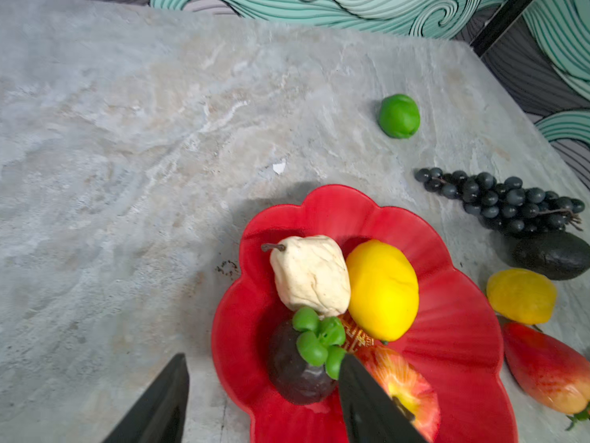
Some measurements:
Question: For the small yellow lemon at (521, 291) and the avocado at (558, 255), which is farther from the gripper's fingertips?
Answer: avocado

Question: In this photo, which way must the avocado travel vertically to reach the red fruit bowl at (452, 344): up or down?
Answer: down

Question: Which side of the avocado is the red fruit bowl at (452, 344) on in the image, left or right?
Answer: left

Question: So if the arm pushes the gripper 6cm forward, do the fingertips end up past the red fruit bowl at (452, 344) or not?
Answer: No

